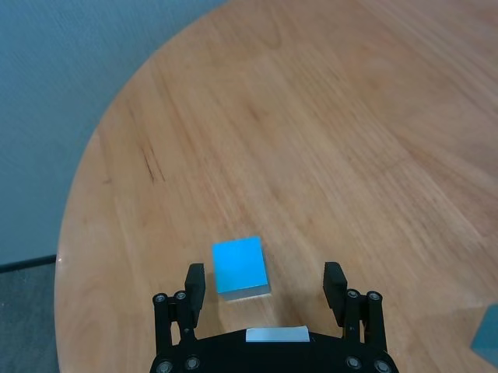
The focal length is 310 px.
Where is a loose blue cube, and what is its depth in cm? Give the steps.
Pixel: (241, 267)
Edge pixels: (234, 239), (244, 297)
Apparent span = sqrt((244 - 234)^2 + (297 - 239)^2) = 59 px
Actual span: about 3.7 cm
Depth = focal length * actual span / apparent span = 310 * 3.7 / 59 = 19.4 cm
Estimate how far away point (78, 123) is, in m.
0.532
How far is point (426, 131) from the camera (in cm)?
24.6
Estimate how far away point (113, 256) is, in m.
0.225
